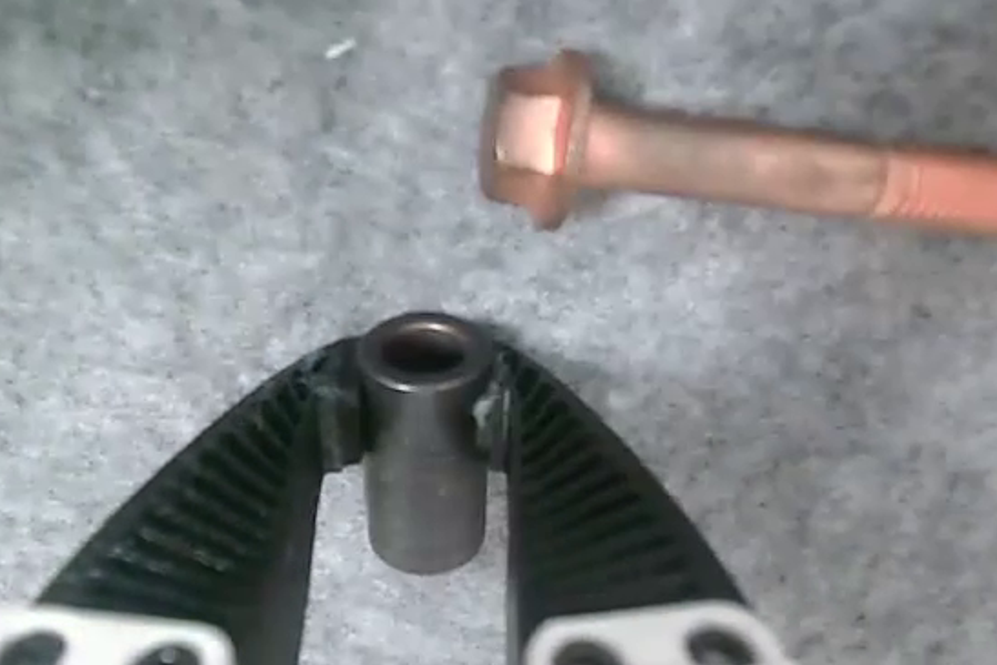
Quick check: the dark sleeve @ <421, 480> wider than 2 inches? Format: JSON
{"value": false}
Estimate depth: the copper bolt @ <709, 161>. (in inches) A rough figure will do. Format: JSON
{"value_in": 4}
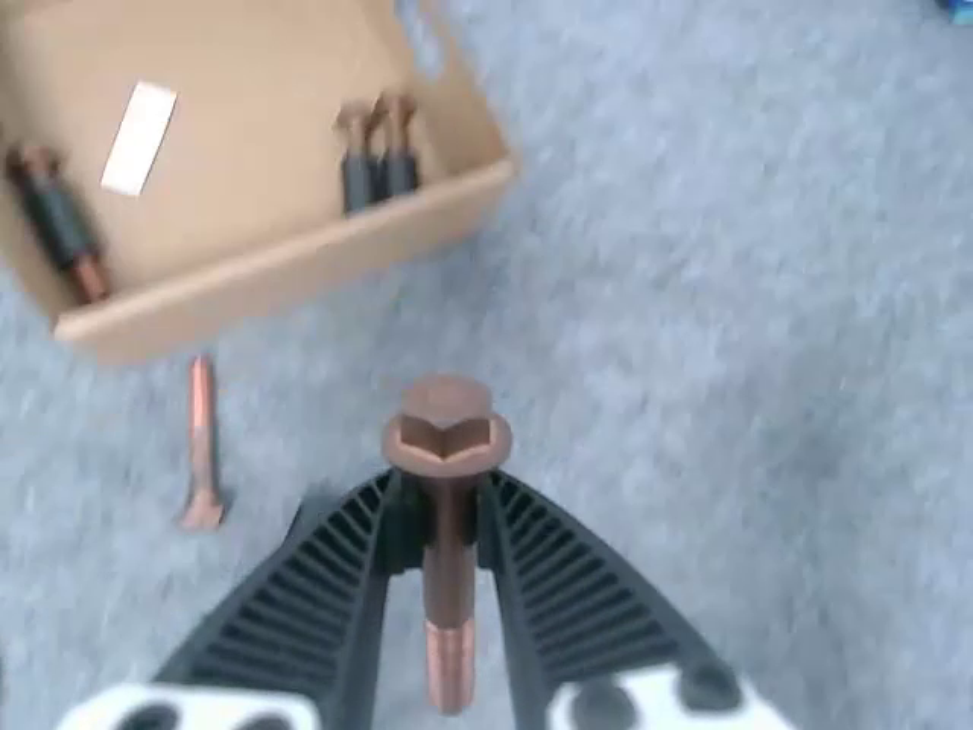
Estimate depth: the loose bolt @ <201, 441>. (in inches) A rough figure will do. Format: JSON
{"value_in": 12}
